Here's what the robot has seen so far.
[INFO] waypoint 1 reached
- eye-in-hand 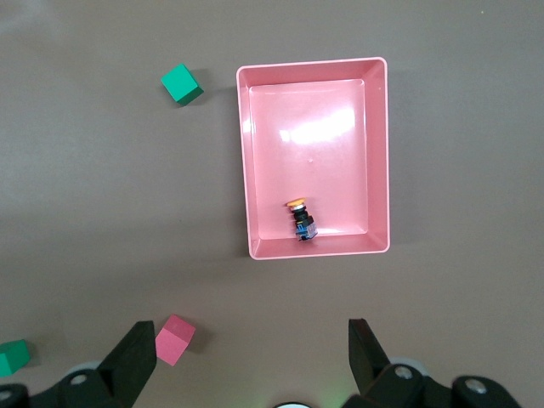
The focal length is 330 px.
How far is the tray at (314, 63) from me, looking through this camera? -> Roughly 52.7 cm from the viewpoint.
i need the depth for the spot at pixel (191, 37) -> Depth: 61.2 cm.
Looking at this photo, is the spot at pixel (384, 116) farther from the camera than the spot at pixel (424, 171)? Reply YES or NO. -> NO
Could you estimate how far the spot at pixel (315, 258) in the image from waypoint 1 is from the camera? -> Close to 66.7 cm.
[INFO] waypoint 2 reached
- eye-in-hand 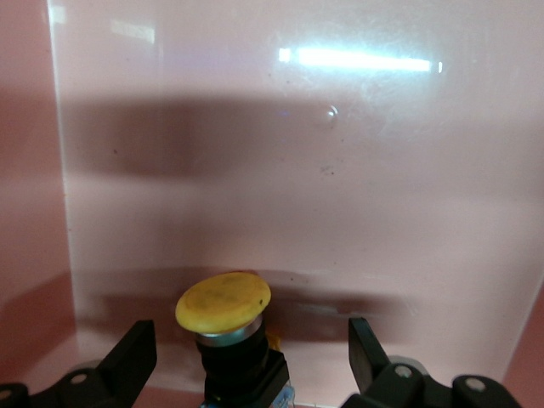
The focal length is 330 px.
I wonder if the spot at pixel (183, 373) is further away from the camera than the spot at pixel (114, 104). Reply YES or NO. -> YES
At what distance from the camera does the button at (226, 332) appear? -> That's 12.3 cm.
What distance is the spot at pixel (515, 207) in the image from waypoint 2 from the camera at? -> It's roughly 13.6 cm from the lens.
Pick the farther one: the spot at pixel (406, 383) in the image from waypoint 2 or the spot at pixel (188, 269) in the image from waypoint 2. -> The spot at pixel (188, 269) in the image from waypoint 2 lies farther out.
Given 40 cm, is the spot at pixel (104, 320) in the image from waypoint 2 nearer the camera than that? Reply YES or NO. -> YES
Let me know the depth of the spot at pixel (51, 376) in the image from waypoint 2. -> Its depth is about 15.6 cm.
